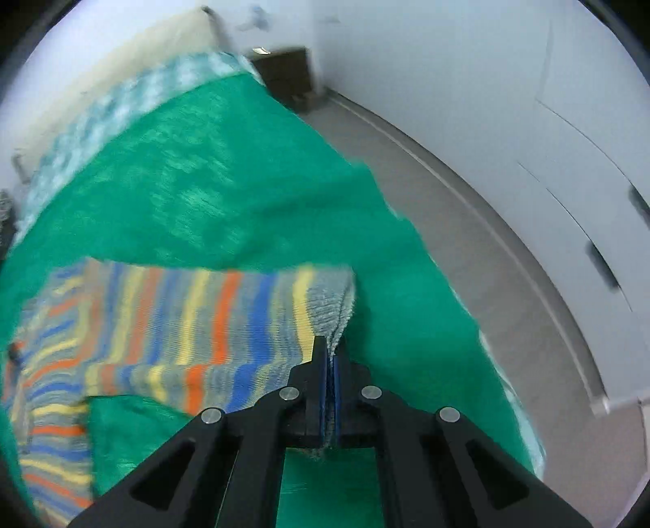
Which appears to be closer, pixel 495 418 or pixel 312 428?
pixel 312 428

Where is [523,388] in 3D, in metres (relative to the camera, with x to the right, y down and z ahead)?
(0.600, 0.346, 0.518)

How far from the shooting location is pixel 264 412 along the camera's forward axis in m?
0.068

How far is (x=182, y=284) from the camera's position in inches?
6.21

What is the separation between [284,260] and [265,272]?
1.5 centimetres

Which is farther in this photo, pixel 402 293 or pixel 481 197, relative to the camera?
pixel 481 197

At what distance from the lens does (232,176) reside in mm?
227

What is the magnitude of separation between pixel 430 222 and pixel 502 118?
45.3 cm

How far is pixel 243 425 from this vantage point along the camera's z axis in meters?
0.065

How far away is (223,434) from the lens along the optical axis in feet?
0.193

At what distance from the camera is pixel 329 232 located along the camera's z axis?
0.170m

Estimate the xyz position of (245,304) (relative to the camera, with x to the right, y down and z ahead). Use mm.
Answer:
(-49, 18, 145)

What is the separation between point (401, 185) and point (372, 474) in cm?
94.4

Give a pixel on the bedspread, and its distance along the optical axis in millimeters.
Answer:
(202,182), 228 millimeters

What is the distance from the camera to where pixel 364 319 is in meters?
0.140

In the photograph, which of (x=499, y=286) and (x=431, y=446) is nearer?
(x=431, y=446)

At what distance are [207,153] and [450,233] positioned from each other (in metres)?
0.764

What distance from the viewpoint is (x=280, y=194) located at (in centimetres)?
19.6
